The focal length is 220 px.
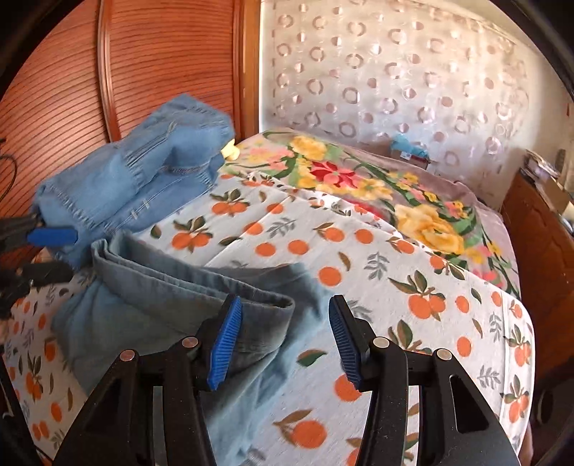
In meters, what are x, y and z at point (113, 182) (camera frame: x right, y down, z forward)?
(-0.170, -0.061, 0.163)

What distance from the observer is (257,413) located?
0.11 metres

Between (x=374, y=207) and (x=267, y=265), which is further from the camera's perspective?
(x=374, y=207)

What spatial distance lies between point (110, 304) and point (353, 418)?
20.3 cm

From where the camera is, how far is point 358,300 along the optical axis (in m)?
0.18

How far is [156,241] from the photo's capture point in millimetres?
221

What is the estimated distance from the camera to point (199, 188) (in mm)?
270

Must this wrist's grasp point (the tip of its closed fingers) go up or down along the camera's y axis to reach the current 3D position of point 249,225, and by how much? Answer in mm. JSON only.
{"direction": "up", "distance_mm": 58}

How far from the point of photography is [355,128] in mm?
1598

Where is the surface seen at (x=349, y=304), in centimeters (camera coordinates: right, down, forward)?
(5.3, 5.0, 17.6)

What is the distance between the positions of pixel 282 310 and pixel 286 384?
0.06m

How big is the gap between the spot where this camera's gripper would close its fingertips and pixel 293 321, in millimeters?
15

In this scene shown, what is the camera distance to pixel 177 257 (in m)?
0.21

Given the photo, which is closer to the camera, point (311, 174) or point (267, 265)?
point (267, 265)

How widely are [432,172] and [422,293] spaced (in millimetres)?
1783

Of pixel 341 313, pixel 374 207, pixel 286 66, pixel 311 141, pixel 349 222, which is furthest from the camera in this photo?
pixel 286 66

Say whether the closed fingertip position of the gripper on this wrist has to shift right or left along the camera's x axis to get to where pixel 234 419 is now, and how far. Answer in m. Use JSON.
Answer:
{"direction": "left", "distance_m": 0.031}

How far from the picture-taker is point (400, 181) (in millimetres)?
882

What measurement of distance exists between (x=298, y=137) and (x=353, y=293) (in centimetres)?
107.9

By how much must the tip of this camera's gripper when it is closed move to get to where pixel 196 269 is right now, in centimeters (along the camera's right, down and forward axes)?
(-6.9, -1.7, 3.0)

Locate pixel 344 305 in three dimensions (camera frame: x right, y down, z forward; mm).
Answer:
(29, 30, 102)

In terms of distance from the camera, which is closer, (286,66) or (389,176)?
(389,176)

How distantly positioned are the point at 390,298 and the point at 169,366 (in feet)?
0.59

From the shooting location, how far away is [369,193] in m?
0.79

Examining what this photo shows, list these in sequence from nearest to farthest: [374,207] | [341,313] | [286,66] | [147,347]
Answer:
1. [341,313]
2. [147,347]
3. [374,207]
4. [286,66]

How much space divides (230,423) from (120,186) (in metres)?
0.22

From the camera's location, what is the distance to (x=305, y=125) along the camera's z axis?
5.854 ft
